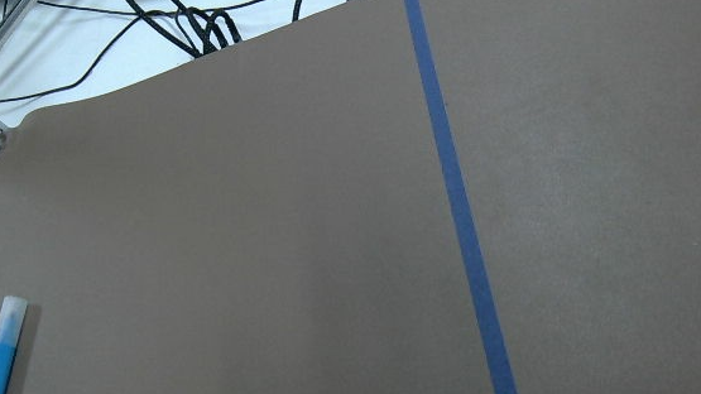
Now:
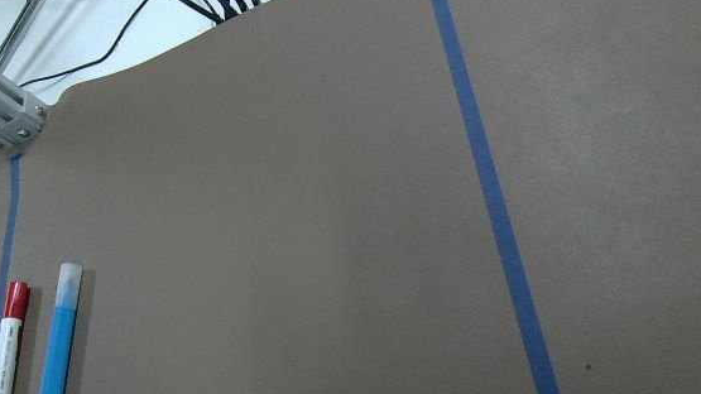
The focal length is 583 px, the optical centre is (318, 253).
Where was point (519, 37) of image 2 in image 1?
[505, 95]
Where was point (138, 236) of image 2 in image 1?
[92, 272]
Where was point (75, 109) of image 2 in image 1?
[37, 133]
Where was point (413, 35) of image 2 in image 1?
[397, 85]
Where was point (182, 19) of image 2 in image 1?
[160, 50]
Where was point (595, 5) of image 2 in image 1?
[582, 69]
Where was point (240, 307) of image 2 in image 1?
[196, 357]
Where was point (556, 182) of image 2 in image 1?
[539, 246]
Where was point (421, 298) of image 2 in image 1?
[392, 361]
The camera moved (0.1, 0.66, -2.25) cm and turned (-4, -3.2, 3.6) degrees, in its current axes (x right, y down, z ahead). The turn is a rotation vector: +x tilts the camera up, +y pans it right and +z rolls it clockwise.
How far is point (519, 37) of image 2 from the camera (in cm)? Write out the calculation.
Same point in image 1: (505, 95)
Lens distortion: small
Corrected for the turn = (505, 95) rotated by (4, 3.2, -3.6) degrees = (534, 34)
Disparity in x = 534 - 519 = 15 px
Pixels from centre = 534 - 318 = 216 px
Depth = (focal length × move right - pixels from centre × move ahead) / disparity = (583 × 0.1 - 216 × (-2.25)) / 15 = (58.3 - (-486)) / 15 = 544.3 / 15 = 36.3 cm
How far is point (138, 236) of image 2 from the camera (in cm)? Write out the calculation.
Same point in image 1: (92, 272)
Lens distortion: small
Corrected for the turn = (92, 272) rotated by (4, 3.2, -3.6) degrees = (129, 244)
Disparity in x = 129 - 138 = -9 px, too small to triangulate
Depth ≈ 44.4 cm
